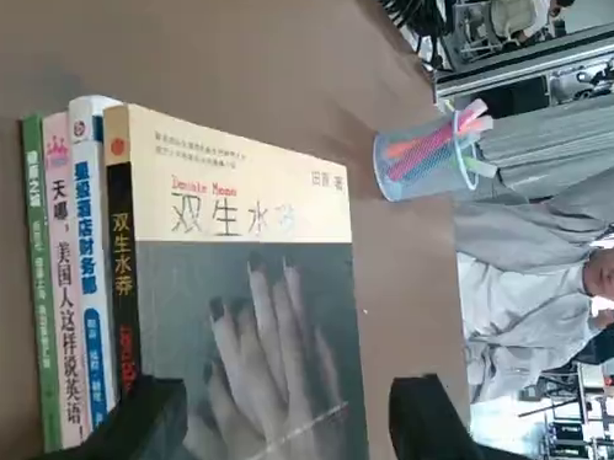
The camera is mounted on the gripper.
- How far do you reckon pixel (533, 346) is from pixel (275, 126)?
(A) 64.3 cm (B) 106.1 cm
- B
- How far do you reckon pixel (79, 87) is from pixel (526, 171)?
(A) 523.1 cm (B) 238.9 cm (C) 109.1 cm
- A
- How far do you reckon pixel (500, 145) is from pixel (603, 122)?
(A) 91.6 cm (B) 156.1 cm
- A
